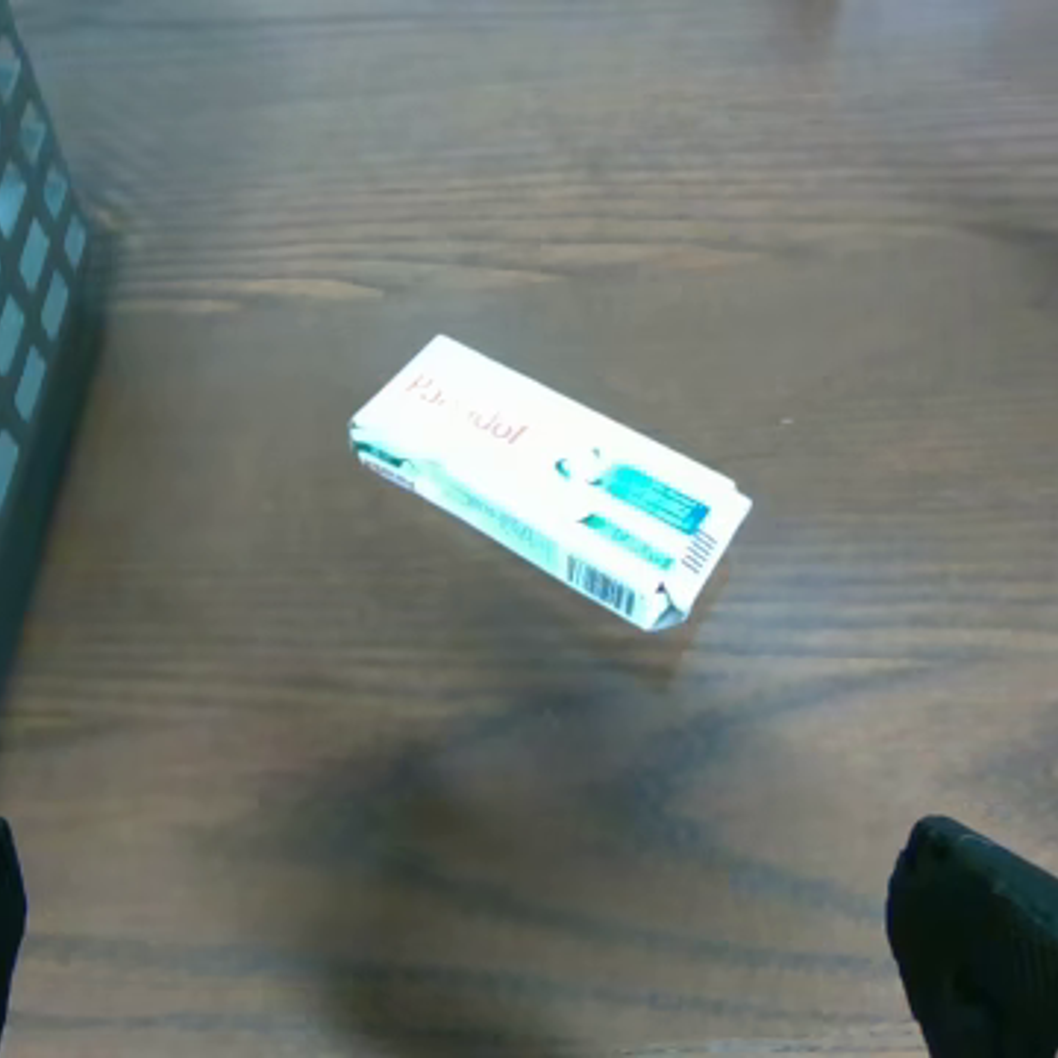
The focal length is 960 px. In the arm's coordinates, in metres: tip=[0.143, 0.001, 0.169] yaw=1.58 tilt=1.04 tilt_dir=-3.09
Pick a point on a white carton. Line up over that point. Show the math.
White carton: at (606, 509)
Where the gripper would land: (509, 1045)
Gap right in the picture ≈ 0.035 m
Gap up in the picture ≈ 0.147 m
Picture right, in the arm's axes = (cos(yaw), sin(yaw)) = (cos(1.58), sin(1.58)) = (-0.009, 1.000)
Picture up, in the arm's axes = (-sin(yaw), cos(yaw)) = (-1.000, -0.009)
Move = gap right × picture right + gap up × picture up = 0.035 × (-0.009, 1.000) + 0.147 × (-1.000, -0.009) = (-0.147, 0.034) m
New position = tip + move = (0.143, 0.001) + (-0.147, 0.034) = (-0.004, 0.035) m
Distance to move = √((-0.147)² + 0.034²) = 0.151 m
Already lined up (within 0.02 m)? 0.151 ≥ 0.02, so no
